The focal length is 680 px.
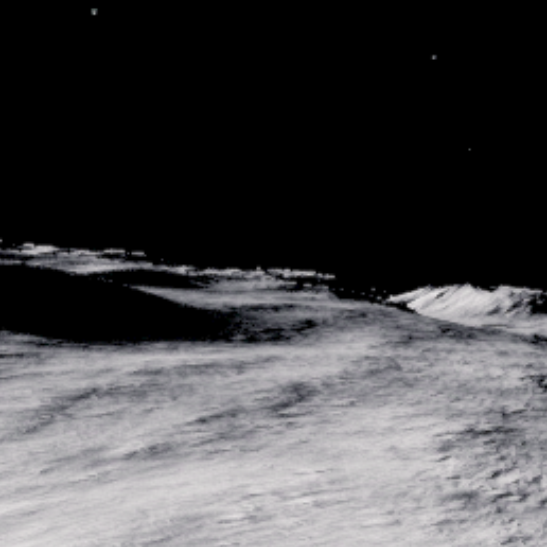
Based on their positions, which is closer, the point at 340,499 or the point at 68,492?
the point at 340,499

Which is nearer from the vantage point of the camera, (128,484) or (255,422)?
(128,484)

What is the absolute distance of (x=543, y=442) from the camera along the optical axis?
4673 cm

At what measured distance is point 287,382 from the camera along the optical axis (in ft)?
229

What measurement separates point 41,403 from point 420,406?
1251 inches

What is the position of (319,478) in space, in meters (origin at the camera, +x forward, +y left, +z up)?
(36.92, -2.76, -11.34)

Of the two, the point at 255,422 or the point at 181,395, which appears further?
the point at 181,395

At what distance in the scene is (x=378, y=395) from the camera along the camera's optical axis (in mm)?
64173

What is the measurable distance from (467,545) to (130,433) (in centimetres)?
3233

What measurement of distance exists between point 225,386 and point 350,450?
83.0 feet

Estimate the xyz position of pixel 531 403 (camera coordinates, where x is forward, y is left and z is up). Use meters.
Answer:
(62.20, -25.26, -13.15)

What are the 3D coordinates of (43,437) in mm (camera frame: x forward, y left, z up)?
(50790, 14961, -11604)

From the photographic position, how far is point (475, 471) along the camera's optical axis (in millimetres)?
37368

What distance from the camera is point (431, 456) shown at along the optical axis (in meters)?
41.6

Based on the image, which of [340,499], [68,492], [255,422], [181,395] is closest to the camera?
[340,499]

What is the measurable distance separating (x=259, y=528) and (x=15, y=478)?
62.8ft

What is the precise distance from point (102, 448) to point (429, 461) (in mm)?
21234

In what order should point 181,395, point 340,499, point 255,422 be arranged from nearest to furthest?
point 340,499 < point 255,422 < point 181,395

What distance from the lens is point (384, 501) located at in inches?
1230

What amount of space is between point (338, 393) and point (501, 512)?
120 feet

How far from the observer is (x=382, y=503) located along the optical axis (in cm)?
3087

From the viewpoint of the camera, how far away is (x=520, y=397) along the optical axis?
6526 cm

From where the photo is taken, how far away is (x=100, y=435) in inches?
1991
